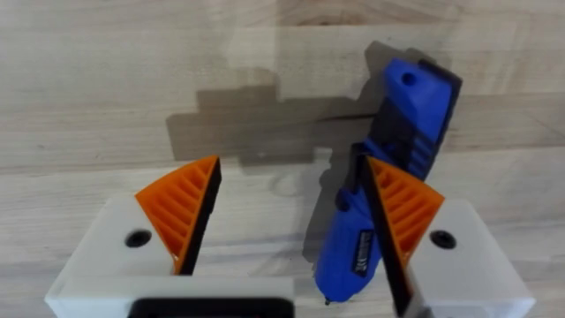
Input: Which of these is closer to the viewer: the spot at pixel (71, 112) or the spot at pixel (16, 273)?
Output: The spot at pixel (71, 112).
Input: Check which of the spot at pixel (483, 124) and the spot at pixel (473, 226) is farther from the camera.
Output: The spot at pixel (483, 124).
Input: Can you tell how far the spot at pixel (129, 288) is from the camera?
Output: 9.7 cm.
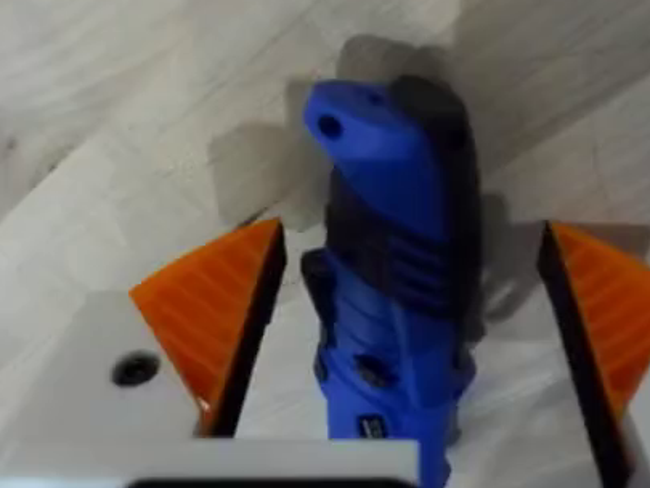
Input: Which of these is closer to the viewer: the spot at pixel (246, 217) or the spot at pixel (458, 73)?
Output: The spot at pixel (458, 73).
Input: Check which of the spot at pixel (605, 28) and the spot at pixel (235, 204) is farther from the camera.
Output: The spot at pixel (235, 204).
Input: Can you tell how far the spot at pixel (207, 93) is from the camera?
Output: 18.3 cm.
